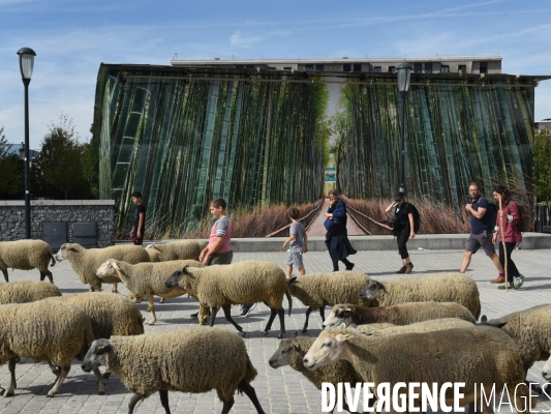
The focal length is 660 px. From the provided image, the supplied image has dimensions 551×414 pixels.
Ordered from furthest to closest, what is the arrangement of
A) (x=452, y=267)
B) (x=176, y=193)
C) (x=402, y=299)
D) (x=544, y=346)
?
(x=176, y=193), (x=452, y=267), (x=402, y=299), (x=544, y=346)

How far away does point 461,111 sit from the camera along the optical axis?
999 inches

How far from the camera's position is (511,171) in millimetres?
25328

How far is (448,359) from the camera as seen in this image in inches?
206

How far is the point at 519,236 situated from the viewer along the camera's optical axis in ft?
44.8

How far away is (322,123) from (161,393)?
1952cm

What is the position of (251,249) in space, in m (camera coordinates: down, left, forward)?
(1.43, 0.79, 22.08)

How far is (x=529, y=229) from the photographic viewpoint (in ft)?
82.7

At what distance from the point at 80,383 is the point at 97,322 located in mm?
693

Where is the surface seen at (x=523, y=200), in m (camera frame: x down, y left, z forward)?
(-0.26, -9.47, 25.26)

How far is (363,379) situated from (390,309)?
59.6 inches

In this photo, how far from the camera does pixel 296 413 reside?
6280 millimetres

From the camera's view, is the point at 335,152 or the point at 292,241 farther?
the point at 335,152

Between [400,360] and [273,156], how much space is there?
19.3 metres

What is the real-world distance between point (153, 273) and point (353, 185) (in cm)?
1524

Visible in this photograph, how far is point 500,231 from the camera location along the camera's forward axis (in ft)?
44.5

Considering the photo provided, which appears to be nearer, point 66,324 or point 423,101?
point 66,324

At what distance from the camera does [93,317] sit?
753 cm

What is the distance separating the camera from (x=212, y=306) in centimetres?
948

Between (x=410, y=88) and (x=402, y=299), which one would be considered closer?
(x=402, y=299)

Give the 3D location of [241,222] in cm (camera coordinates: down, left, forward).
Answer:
(54, 123, 2398)

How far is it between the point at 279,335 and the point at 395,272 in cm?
715

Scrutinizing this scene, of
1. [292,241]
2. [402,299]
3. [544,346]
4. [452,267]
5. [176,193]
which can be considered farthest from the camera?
[176,193]
